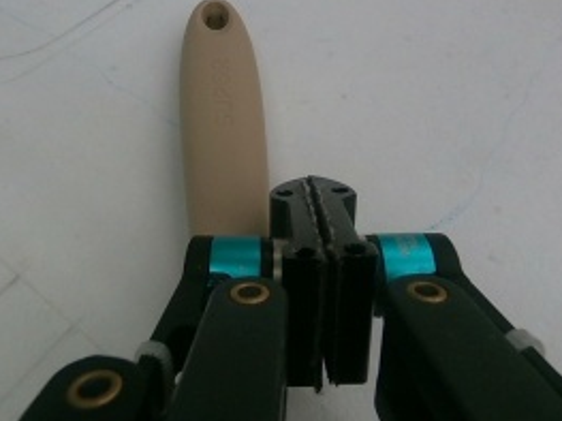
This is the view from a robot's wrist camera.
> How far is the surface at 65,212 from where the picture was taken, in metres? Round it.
~0.12 m.
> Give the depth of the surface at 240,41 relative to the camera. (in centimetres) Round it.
~12 cm.
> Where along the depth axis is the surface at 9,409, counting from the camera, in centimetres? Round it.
~9 cm.
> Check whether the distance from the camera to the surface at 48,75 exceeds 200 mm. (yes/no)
No.
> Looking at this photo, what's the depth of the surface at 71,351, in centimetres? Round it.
~10 cm.
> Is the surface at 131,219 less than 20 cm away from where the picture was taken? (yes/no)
Yes.
